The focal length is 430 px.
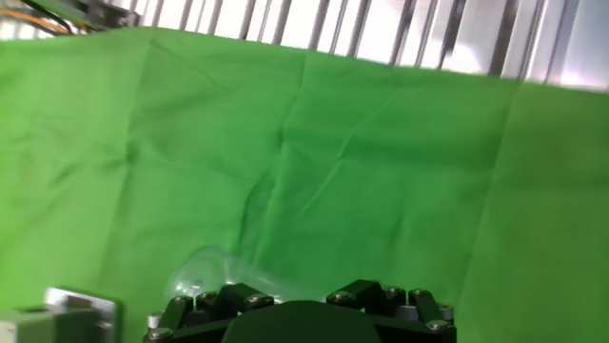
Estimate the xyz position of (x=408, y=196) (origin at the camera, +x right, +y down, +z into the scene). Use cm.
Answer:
(8.1, 2.3, 34.5)

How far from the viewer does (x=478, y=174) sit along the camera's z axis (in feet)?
1.065

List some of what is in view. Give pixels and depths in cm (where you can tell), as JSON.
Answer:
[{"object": "grey box", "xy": [57, 315], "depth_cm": 41.8}, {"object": "glass cup", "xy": [211, 274]}]

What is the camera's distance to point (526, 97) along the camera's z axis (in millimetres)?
314

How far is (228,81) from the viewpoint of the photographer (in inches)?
16.77

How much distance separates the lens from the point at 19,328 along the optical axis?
381mm

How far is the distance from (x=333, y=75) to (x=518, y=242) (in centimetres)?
20.0

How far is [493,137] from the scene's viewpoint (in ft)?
1.055

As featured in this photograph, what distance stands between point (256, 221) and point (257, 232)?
0.011 meters

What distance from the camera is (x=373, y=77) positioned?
1.205 feet

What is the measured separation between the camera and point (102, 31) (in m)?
0.497

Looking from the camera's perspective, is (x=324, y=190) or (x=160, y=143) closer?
(x=324, y=190)

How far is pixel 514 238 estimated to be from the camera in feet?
1.019

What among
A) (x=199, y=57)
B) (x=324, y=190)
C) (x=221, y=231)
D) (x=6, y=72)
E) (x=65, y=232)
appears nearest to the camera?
(x=324, y=190)

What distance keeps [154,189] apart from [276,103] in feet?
0.532

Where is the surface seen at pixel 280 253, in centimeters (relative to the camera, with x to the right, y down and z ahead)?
(-2.4, 7.7, 38.6)

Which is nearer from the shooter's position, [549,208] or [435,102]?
[549,208]

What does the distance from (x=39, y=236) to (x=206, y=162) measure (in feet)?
0.823
